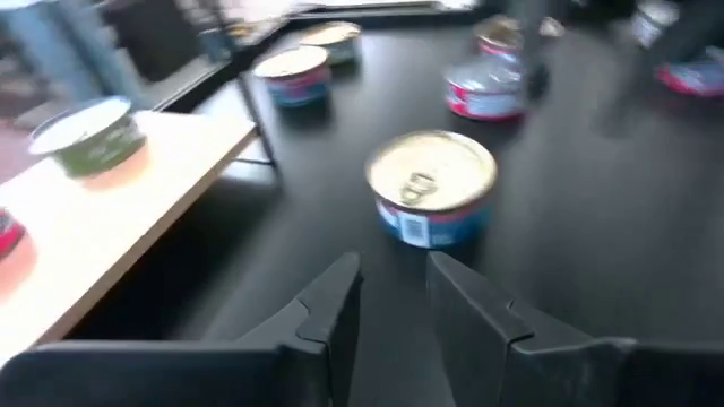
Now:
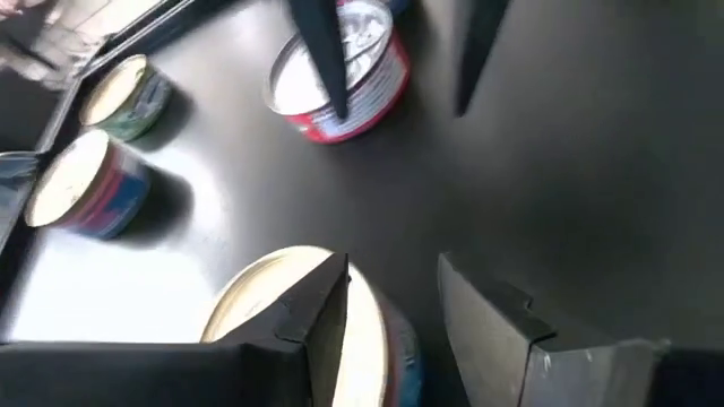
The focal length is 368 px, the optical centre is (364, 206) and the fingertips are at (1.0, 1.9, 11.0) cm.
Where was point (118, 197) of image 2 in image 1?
[313, 87]
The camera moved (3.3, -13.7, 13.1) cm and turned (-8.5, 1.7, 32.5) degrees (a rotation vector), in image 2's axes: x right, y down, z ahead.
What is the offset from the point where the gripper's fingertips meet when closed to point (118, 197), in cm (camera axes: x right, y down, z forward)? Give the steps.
Match in image 1: (313, 87)
Lens distortion: small
Without the rotation = (313, 87) rotated by (8.5, -1.7, -32.5) degrees = (224, 78)
Parallax in y = 78 − 197 = -119 px
Pixels from centre = 78 − 206 = -128 px
Depth = (focal length × move down − pixels from centre × move ahead) / parallax = (368 × (-13.7) − (-128) × 13.1) / (-119) = (-5041.6 − (-1676.8)) / (-119) = -3364.8 / (-119) = 28.3 cm
Right of the camera ≈ -19.2 cm
Down from the camera ≈ -0.7 cm
From the fingertips = (right, down, depth) − fingertips = (-19.2, -0.7, 28.3) − (1.0, 1.9, 11.0) = (-20.2, -2.6, 17.3) cm
If I closed now, would that point be between the fingertips? no
